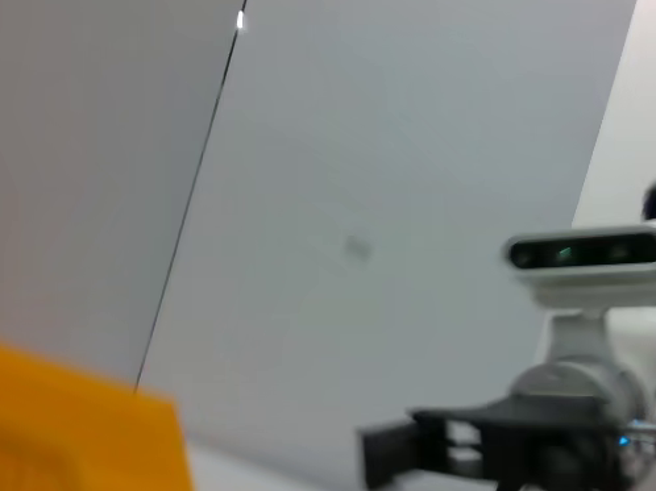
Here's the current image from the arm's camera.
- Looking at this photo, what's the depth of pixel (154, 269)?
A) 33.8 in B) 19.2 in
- A)
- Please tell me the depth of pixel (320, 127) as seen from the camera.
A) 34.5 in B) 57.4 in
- A)
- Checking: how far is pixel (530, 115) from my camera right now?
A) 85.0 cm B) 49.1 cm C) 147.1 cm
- A)
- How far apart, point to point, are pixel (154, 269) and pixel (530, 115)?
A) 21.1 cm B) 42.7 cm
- B)
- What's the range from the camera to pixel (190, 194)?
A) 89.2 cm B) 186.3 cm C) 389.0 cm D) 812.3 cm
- A)
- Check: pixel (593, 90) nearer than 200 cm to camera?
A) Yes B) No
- A)
